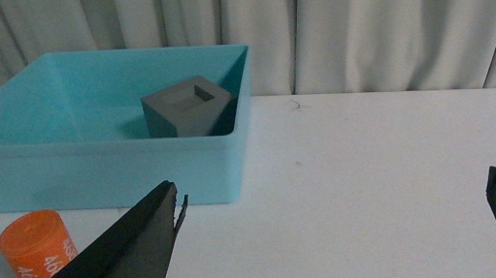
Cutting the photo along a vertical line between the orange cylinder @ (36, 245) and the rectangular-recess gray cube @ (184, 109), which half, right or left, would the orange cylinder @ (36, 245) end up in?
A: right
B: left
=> B: left
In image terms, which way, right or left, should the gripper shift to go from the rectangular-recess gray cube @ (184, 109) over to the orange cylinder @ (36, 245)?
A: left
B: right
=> A: left
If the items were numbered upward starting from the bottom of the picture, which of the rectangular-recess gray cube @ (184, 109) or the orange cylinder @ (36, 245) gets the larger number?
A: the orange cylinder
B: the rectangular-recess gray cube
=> B: the rectangular-recess gray cube
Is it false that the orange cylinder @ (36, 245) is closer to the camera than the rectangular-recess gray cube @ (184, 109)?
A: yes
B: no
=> B: no
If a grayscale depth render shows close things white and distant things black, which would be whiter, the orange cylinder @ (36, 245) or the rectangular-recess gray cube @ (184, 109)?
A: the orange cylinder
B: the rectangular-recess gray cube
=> A: the orange cylinder
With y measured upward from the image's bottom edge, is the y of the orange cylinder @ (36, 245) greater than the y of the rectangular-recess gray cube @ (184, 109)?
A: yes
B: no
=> B: no
